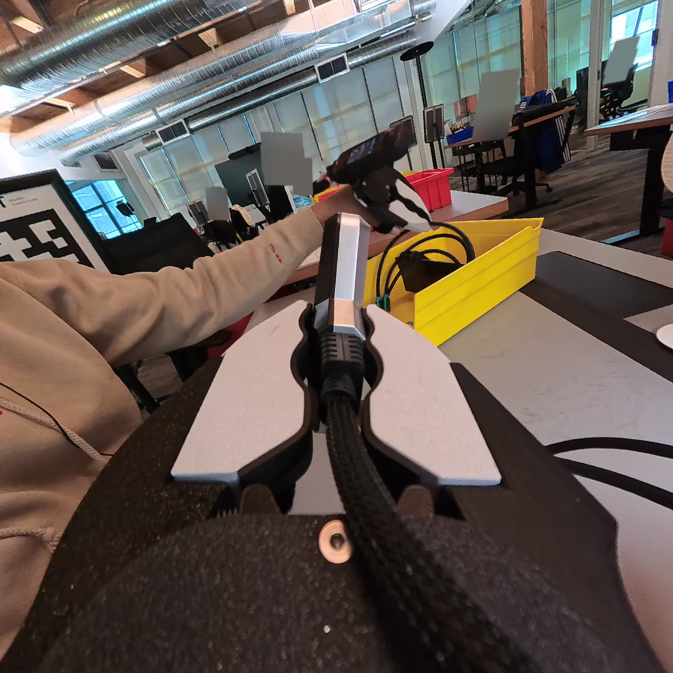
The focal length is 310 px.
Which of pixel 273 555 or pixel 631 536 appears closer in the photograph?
pixel 273 555

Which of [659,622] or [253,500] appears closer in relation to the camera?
[253,500]

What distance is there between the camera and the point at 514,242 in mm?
458

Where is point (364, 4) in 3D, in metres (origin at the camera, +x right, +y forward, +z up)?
(0.409, 4.254, 4.795)

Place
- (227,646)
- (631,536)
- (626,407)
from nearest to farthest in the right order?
1. (227,646)
2. (631,536)
3. (626,407)

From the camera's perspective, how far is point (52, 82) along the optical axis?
117.76 inches

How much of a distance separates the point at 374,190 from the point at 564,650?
48.9 centimetres

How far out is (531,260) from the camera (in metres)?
0.501

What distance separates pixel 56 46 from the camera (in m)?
2.697

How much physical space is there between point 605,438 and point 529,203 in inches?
140.28

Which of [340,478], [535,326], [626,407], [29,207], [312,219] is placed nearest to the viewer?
[340,478]

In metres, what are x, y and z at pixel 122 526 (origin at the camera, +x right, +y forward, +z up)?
(-0.037, 0.056, -0.033)

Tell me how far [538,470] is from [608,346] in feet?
1.302

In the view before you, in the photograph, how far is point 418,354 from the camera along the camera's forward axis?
9.7 centimetres

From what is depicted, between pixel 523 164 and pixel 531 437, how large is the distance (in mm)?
3942

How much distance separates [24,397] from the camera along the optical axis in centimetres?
32.6

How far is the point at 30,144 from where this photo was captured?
4.364m

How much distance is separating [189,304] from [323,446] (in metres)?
0.292

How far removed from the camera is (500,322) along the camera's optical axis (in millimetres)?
458

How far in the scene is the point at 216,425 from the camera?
7.4 cm

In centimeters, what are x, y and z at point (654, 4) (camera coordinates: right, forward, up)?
(389.9, 357.9, 407.2)

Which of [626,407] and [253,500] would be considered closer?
[253,500]

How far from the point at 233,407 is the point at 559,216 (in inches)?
138.40
